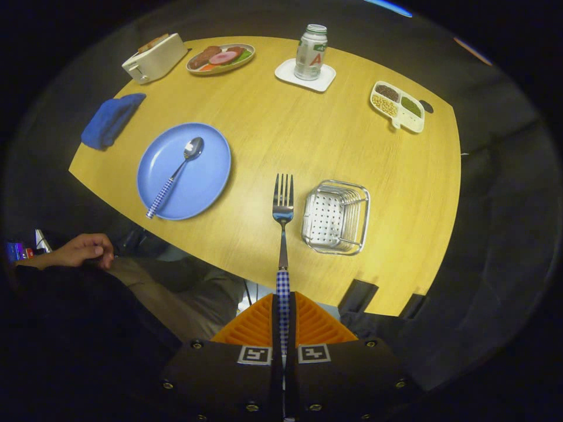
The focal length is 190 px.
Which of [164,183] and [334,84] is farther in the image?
[334,84]

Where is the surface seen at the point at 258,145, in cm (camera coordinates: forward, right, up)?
(34.5, -4.4, 14.4)

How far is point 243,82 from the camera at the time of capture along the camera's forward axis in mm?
358

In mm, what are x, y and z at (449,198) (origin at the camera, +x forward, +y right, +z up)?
(336, 410, 40)

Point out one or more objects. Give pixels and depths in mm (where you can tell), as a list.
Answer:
- can [311, 51]
- divided snack tray [398, 105]: 336 mm
- blue cloth [111, 120]
- blue plate [210, 176]: 330 mm
- spoon [176, 173]: 324 mm
- wire cutlery holder [336, 215]

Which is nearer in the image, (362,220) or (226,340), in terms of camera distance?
(226,340)

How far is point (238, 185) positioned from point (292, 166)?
105mm

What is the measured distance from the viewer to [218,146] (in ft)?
1.08

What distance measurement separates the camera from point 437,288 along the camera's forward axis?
0.30 m

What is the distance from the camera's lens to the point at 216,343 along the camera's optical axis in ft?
0.21

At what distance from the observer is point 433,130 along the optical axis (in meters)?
0.35

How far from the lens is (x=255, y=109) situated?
35.2 cm

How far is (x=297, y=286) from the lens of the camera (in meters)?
0.32

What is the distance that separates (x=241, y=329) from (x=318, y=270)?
0.846 ft

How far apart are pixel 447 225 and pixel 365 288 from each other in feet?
0.88

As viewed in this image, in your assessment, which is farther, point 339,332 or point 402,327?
point 402,327

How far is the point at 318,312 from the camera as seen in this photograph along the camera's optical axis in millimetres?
102

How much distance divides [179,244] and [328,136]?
0.37 metres
